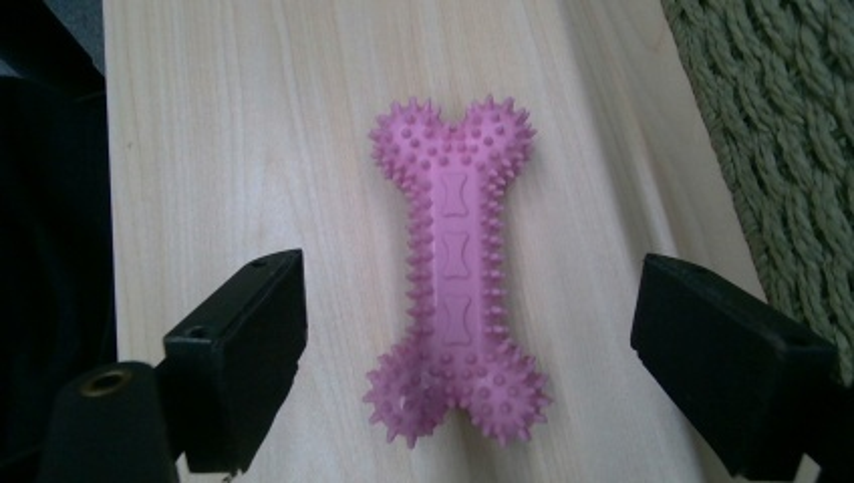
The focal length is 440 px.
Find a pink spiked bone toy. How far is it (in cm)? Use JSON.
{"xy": [458, 365], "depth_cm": 13.5}
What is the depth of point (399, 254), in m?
0.171
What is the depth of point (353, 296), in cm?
16.9
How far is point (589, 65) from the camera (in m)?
0.183
